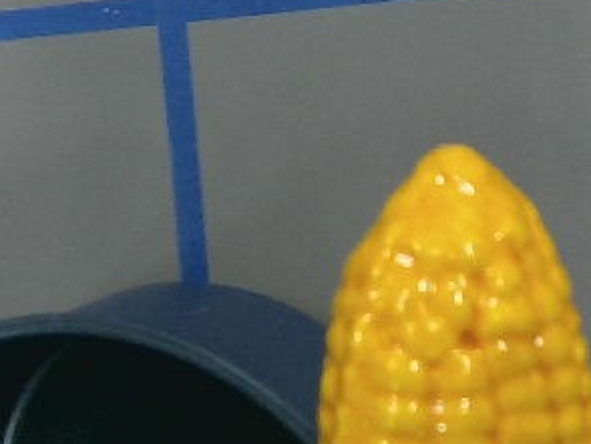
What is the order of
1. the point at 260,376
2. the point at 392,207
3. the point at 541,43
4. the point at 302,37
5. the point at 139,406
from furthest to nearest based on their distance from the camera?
the point at 139,406 > the point at 302,37 > the point at 541,43 > the point at 260,376 > the point at 392,207

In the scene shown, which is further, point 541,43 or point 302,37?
point 302,37

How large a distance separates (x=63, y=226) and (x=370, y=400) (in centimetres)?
21.6

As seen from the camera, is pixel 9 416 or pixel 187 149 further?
pixel 9 416

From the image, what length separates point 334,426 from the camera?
0.459 feet

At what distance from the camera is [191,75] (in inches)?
12.22

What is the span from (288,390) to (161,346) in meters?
0.032

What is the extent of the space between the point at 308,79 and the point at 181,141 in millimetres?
48

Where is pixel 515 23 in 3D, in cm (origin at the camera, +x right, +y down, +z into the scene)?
(6.8, -6.1, 27.9)

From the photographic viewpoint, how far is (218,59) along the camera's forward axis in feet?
1.008

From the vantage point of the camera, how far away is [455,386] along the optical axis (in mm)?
131

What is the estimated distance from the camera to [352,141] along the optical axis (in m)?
0.298

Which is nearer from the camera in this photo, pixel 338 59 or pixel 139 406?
pixel 338 59

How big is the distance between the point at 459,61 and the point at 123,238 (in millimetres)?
129

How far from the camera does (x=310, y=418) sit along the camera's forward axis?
0.220 metres

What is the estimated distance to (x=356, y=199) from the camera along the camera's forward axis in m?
0.300

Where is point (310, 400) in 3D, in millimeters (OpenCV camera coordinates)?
(4, 44, 230)

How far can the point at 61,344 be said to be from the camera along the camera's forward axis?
325 mm

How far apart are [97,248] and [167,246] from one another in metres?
0.026

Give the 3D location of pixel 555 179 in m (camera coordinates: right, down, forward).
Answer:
(0.081, -0.013, 0.281)

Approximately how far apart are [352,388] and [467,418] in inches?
0.69

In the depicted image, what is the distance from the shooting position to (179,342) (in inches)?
8.91

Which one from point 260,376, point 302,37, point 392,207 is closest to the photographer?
point 392,207
